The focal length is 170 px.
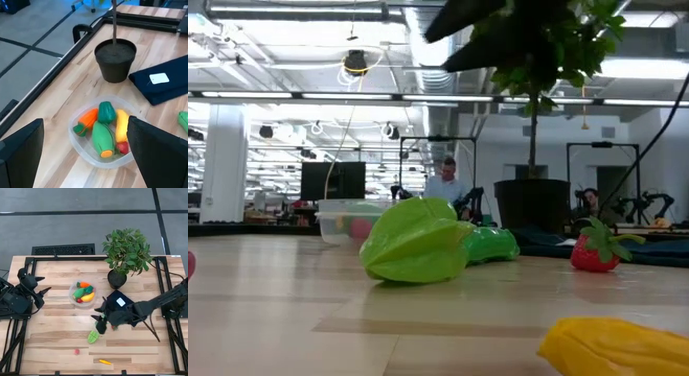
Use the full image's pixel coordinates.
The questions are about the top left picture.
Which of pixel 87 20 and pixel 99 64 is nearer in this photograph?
pixel 99 64

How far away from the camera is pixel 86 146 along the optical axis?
17.18 inches

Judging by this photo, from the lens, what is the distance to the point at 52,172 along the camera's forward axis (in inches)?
15.90

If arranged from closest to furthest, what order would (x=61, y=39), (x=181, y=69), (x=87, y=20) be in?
(x=181, y=69)
(x=61, y=39)
(x=87, y=20)

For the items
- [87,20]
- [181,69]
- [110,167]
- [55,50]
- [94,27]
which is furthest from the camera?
[87,20]

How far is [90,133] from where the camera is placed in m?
0.46

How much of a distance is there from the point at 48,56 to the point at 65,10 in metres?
1.23

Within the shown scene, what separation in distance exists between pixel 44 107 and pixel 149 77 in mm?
338

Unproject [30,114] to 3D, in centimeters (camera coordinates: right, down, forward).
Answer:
(-19.8, 6.5, 51.6)

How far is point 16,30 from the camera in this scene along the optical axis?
2609mm

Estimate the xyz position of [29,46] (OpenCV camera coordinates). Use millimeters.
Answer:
(-875, -643, 2265)

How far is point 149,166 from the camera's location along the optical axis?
0.279 feet

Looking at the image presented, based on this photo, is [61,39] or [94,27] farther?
[61,39]

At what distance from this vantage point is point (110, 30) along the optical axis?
2.555ft

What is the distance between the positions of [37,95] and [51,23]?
7.900 feet

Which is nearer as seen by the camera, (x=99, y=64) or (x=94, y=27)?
(x=99, y=64)

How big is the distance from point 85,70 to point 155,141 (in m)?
0.56

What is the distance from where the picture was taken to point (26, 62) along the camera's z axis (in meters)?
2.04

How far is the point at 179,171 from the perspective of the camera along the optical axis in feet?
0.22

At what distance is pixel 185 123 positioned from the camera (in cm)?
44.6

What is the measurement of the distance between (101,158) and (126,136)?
77 mm

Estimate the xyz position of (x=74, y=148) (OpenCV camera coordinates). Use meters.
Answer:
(-0.052, 0.140, 0.440)

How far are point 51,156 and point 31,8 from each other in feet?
11.15
